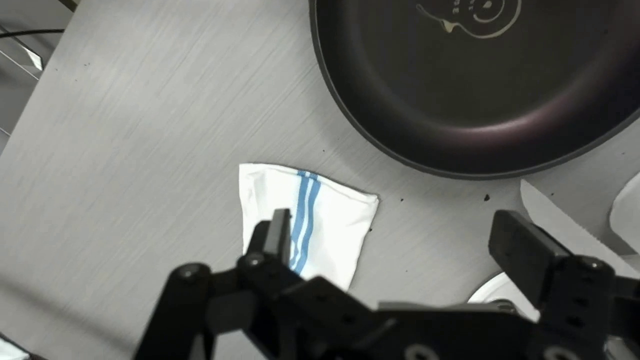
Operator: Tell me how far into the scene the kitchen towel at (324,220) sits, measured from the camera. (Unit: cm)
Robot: approx. 43.2 cm
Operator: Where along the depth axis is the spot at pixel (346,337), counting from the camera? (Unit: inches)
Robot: approx. 3.1 in
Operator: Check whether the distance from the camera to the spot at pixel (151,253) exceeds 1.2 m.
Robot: no
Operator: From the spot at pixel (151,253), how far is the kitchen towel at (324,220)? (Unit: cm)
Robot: approx. 25.7 cm
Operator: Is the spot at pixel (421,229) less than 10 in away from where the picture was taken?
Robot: no
